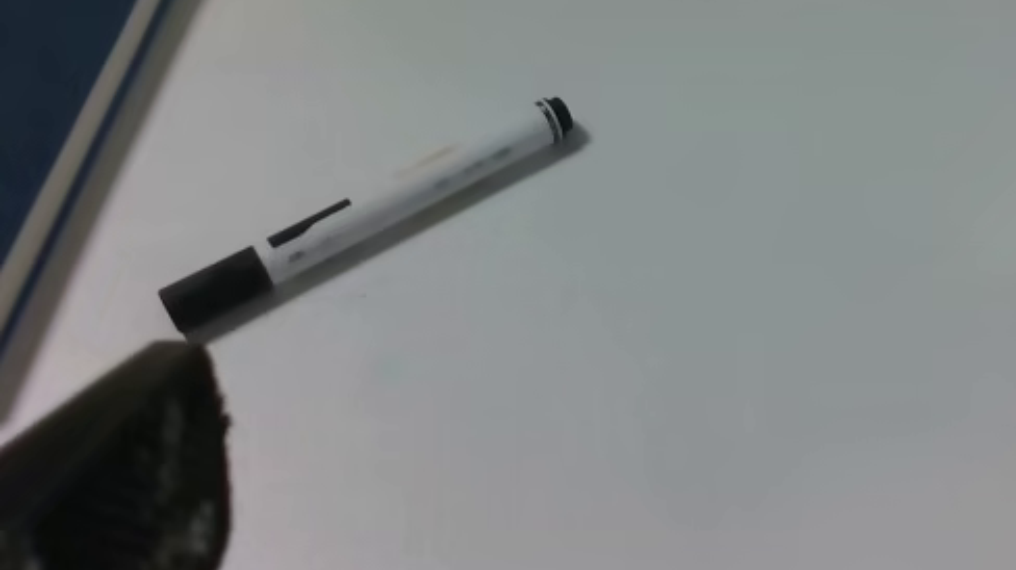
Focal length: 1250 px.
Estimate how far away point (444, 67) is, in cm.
46.7
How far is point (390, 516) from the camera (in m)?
0.357
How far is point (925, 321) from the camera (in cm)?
39.6
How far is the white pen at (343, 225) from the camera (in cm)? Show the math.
Physical size ≈ 14.3 cm
Edge pixels: (169, 313), (569, 113)
Size in the image = √((569 − 169)² + (313 − 113)²) = 447 px
Depth = focal length × physical size / size in the image = 1250 × 14.3 / 447 = 40.0 cm
